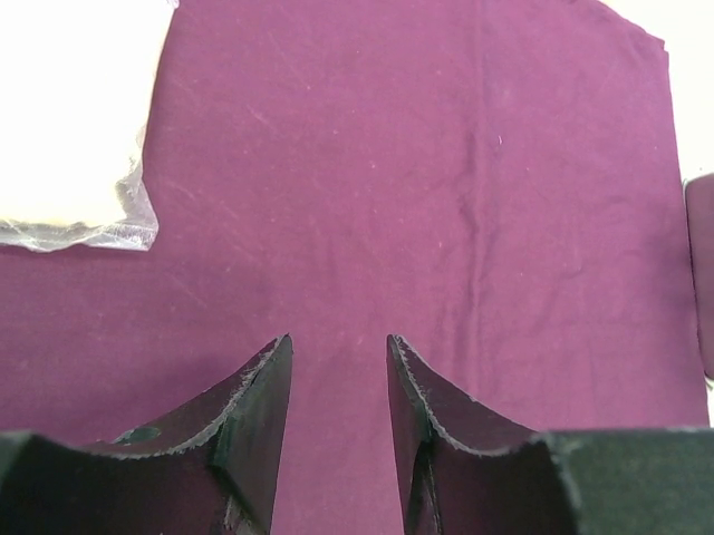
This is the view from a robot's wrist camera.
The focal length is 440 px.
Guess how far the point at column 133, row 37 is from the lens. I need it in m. The camera is 0.184 m from the point at column 133, row 37.
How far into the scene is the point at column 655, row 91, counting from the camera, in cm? I'd say 44.8 cm.
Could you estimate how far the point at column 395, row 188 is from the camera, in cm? The camera is 26.1 cm from the point at column 395, row 188.
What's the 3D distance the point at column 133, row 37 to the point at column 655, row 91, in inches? approx 19.3 in
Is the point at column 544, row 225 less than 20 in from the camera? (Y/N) Y.
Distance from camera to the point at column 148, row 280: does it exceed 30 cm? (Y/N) N.
